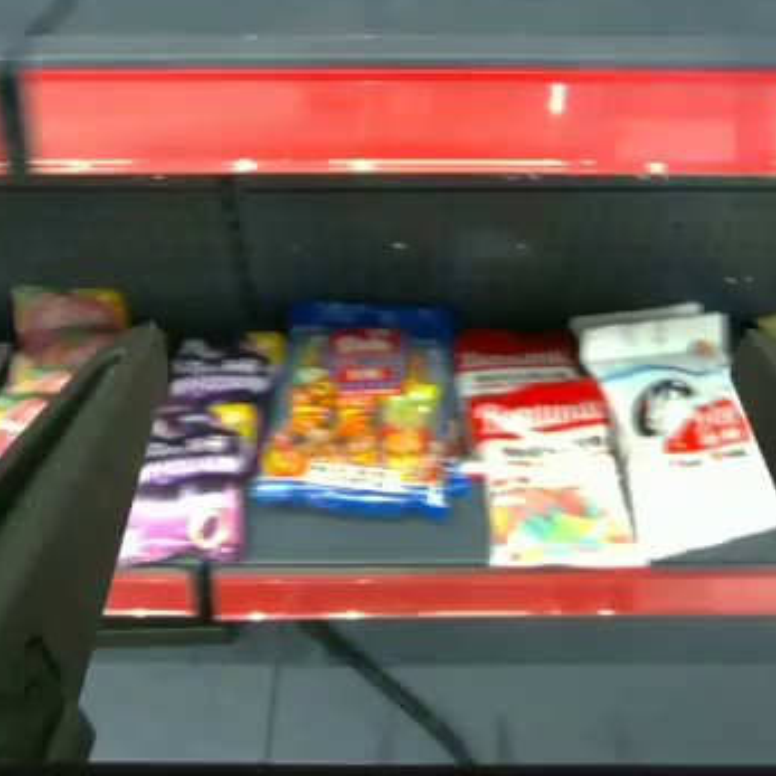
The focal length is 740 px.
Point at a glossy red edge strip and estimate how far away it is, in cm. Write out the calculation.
Location: (327, 119)
Opposite edges: (568, 173), (569, 73)
Span in pixels = sqrt((569 - 568)**2 + (173 - 73)**2) = 100 px
Physical span ~ 4.0 cm
Distance from the camera = focal length * physical span / span in pixels = 740 * 4.0 / 100 = 29.6 cm
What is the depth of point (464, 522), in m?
0.624
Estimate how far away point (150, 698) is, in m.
0.919
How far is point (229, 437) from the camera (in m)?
0.667
